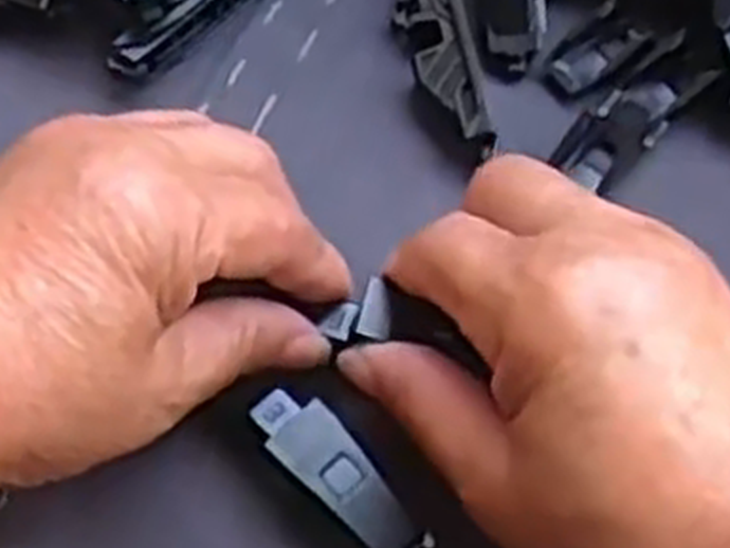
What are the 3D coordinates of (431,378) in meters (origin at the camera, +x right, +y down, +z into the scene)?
(0.015, 0.024, 0.316)

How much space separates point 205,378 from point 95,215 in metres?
0.051

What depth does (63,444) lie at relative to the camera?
0.288 m

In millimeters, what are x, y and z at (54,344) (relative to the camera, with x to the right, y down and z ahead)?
(-63, 14, 276)

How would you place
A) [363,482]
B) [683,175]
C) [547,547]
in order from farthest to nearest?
1. [683,175]
2. [363,482]
3. [547,547]

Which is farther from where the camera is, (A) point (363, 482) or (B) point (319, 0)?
(B) point (319, 0)

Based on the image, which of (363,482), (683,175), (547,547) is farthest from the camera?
(683,175)

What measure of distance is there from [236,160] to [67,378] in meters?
0.071

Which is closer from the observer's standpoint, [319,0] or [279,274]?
[279,274]

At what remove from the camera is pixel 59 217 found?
11.15 inches

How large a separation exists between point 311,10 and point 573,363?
175 millimetres

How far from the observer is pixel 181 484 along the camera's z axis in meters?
0.344

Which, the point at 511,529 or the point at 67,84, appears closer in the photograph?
the point at 511,529

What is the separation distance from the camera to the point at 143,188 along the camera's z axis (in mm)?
287

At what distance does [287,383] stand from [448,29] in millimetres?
115

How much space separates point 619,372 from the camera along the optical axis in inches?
10.70

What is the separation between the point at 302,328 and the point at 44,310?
3.11 inches

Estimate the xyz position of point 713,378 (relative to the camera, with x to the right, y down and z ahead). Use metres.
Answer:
(0.072, 0.022, 0.281)

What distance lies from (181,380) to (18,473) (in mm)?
41

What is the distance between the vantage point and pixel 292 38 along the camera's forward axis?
401 millimetres

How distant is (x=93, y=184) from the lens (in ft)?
0.933

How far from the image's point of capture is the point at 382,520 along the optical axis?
1.056ft

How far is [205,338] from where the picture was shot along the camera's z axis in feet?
1.039
